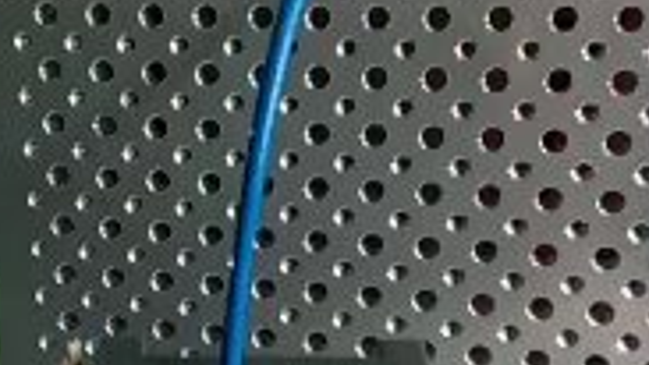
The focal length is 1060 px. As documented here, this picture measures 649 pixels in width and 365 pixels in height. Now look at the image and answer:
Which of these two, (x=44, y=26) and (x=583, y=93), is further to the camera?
(x=44, y=26)

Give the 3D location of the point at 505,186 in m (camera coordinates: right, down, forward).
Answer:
(0.062, 0.001, 0.373)

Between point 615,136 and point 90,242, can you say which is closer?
point 615,136

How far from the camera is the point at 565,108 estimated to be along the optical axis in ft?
1.193

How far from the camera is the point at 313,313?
39.7 cm

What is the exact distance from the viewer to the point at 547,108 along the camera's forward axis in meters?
0.364

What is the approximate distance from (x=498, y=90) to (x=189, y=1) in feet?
0.362

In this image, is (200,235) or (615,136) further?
(200,235)

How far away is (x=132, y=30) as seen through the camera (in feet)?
1.253

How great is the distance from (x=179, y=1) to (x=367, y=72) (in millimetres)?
70

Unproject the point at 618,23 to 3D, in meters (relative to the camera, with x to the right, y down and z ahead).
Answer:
(0.094, -0.051, 0.358)

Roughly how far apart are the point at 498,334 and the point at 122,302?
0.470 feet

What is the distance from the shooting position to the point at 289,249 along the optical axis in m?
0.392

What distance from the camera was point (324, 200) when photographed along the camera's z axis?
385mm

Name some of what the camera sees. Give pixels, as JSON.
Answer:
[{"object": "blue cable", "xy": [271, 111]}]

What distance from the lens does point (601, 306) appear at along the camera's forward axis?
1.253 feet

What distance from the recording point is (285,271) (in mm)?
396

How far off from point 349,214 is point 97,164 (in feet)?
0.316
